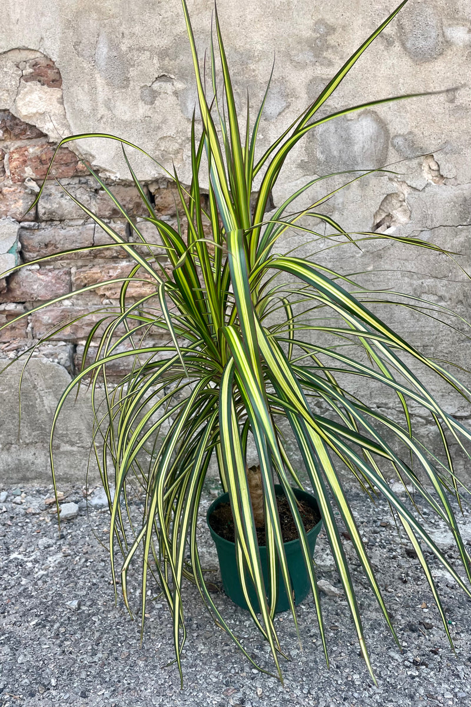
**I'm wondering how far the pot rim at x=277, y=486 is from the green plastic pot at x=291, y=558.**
Roughly 0.20 metres

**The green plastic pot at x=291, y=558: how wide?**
Roughly 0.23 metres

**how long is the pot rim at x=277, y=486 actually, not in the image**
Roughly 0.21 metres

